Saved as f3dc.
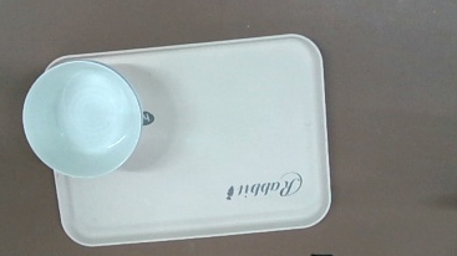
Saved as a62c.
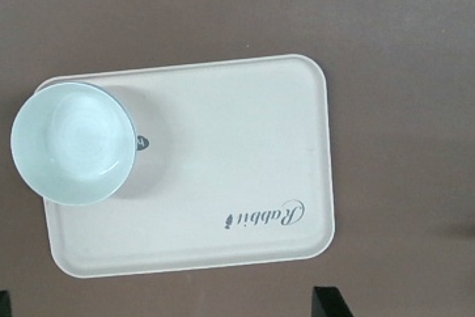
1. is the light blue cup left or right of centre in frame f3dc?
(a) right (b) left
b
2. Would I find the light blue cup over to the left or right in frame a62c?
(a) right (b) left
b
